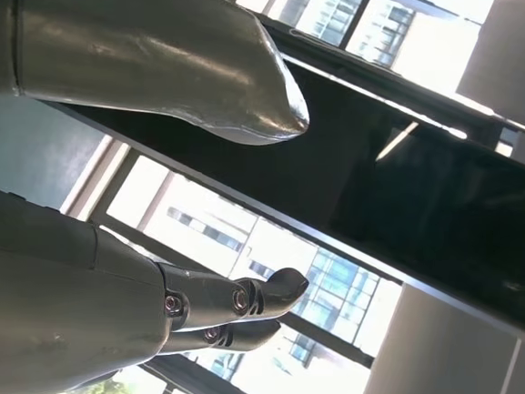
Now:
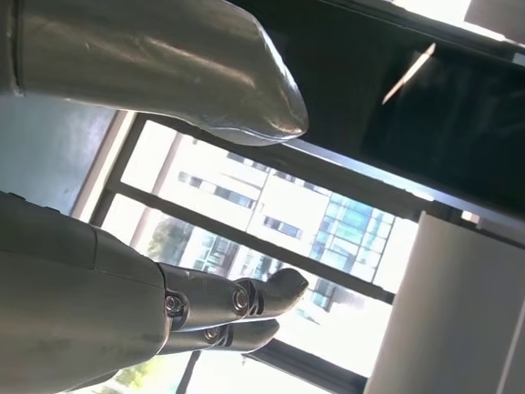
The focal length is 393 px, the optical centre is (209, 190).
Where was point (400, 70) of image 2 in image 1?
[378, 146]
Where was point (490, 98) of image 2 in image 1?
[467, 184]
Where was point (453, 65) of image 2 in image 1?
[431, 144]
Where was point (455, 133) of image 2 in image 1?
[429, 216]
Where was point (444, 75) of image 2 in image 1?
[421, 154]
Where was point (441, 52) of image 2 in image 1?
[420, 131]
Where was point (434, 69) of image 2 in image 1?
[411, 146]
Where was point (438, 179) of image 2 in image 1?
[409, 263]
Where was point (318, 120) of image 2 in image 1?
[290, 187]
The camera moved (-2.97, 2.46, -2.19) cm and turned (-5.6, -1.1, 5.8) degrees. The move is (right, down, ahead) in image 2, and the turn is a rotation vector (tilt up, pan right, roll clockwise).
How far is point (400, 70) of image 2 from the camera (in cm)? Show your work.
In image 1: (378, 146)
Lens distortion: small
Without the rotation = (378, 146) rotated by (5.6, 1.1, -5.8) degrees = (383, 88)
Shift in y = 88 - 70 = 18 px
Pixels from centre = 88 - 190 = -102 px
Depth = (focal length * move down - pixels from centre * move ahead) / shift = (393 * 2.46 - (-102) * (-2.19)) / 18 = (966.78 - 223.38) / 18 = 743.4 / 18 = 41.3 cm
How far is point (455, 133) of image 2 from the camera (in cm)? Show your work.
In image 1: (429, 216)
Lens distortion: small
Without the rotation = (429, 216) rotated by (5.6, 1.1, -5.8) degrees = (439, 155)
Shift in y = 155 - 133 = 22 px
Pixels from centre = 155 - 190 = -35 px
Depth = (focal length * move down - pixels from centre * move ahead) / shift = (393 * 2.46 - (-35) * (-2.19)) / 22 = (966.78 - 76.65) / 22 = 890.13 / 22 = 40.5 cm
